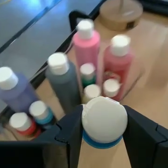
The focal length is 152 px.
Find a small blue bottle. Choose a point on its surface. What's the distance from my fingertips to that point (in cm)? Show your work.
Where the fingertips would meet: at (101, 111), depth: about 11.0 cm
Small blue bottle: at (105, 126), depth: about 8.5 cm
Forward = object depth - fingertip depth = 8.5 - 11.0 = -2.5 cm
Right of the fingertips: about 0.0 cm
Down from the fingertips: about 0.4 cm
Straight-line distance = sqrt(forward^2 + right^2 + down^2) = sqrt((-2.5)^2 + 0.0^2 + 0.4^2) = 2.5 cm
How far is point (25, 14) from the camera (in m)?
2.046
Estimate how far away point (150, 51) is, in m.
0.442
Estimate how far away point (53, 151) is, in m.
0.044
